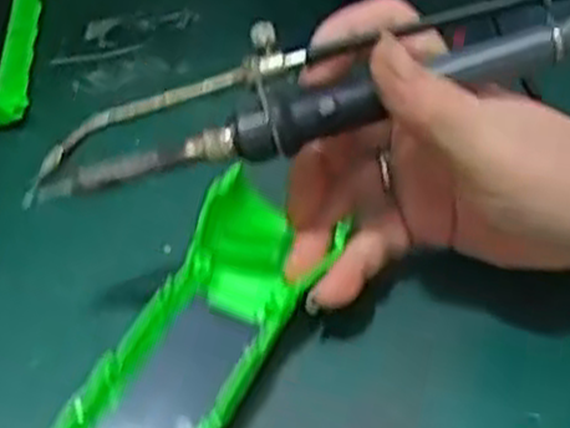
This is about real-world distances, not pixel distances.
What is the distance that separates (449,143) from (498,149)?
0.051 feet

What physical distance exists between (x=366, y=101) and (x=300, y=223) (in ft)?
0.194

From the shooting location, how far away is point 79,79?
44.1 cm

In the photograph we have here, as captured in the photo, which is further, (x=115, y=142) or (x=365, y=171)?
(x=365, y=171)

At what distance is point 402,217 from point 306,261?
4.1 centimetres

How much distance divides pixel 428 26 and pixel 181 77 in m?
0.166

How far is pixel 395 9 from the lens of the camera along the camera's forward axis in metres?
0.312

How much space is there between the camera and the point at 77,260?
1.230ft

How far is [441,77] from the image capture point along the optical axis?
29.6cm

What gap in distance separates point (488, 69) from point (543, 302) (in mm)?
103

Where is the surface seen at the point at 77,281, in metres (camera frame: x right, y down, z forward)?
(-0.078, 0.026, 0.370)

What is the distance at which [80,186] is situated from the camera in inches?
12.28

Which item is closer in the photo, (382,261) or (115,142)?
(115,142)

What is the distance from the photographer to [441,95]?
0.287 meters

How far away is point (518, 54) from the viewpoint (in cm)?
29.9

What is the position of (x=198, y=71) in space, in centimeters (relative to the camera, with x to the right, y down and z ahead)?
(-4.0, -6.6, 44.5)

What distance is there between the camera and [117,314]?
35.8 cm

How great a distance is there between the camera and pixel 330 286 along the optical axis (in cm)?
33.0

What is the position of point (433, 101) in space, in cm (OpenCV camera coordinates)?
(4.5, -3.4, 28.5)

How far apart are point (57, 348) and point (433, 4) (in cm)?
28.6
